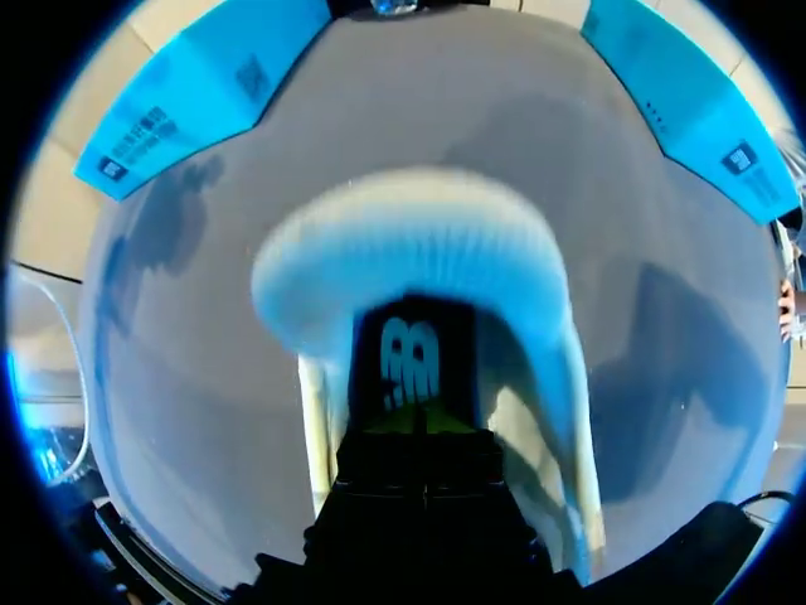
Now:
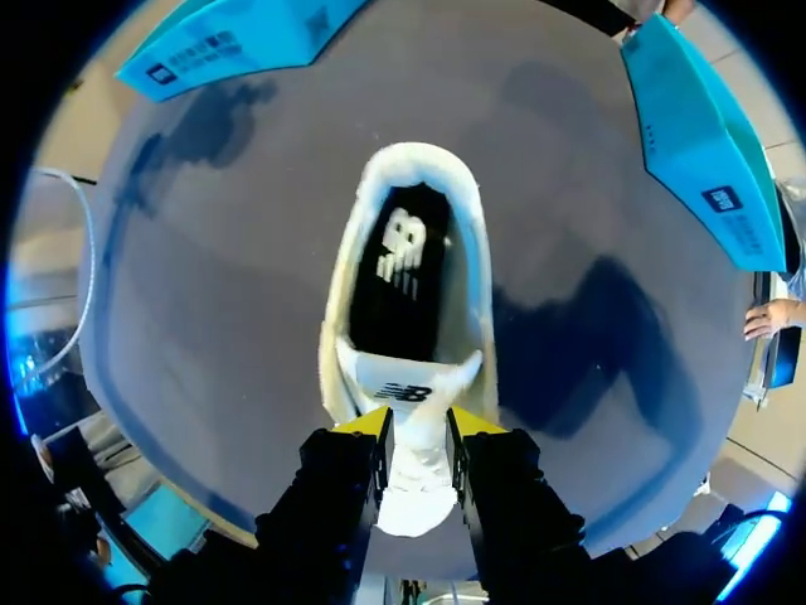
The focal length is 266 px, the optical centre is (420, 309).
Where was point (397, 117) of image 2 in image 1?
[365, 165]
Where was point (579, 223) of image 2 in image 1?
[618, 239]
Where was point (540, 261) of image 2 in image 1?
[592, 303]
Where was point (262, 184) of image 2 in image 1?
[223, 286]
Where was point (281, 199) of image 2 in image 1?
[247, 302]
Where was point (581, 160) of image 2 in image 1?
[593, 161]
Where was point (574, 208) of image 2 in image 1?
[608, 222]
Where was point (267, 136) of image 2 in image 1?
[220, 225]
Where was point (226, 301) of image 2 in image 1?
[216, 433]
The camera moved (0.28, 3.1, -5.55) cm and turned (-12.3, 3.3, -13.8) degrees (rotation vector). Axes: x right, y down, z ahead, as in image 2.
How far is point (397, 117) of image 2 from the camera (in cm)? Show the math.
In image 1: (365, 165)
Lens distortion: too large to triangulate
Depth by eye ≈ 19.2 cm
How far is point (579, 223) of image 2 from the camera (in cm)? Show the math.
In image 1: (618, 239)
Lens distortion: too large to triangulate
Depth by eye ≈ 20.4 cm
